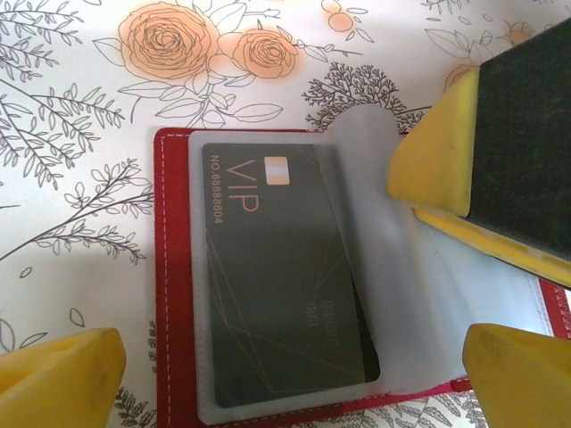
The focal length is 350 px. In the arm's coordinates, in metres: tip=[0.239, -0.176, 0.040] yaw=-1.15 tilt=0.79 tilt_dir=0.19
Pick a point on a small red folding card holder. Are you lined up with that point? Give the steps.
Small red folding card holder: at (171, 286)
Where the gripper would land if it went straight down: (281, 339)
Offset right in the picture: about -0.035 m
Offset up in the picture: about 0.017 m
Picture right, in the arm's axes = (cos(yaw), sin(yaw)) = (cos(-1.15), sin(-1.15)) = (0.408, -0.913)
Picture up, in the arm's axes = (-sin(yaw), cos(yaw)) = (0.913, 0.408)
Move = offset right * picture right + offset up * picture up = -0.035 * (0.408, -0.913) + 0.017 * (0.913, 0.408) = (0.001, 0.039) m
New position = tip + move = (0.239, -0.176) + (0.001, 0.039) = (0.240, -0.137) m
Distance to move = sqrt(0.001^2 + 0.039^2) = 0.039 m
Lined up (within 0.02 m)? 0.039 >= 0.02, so no
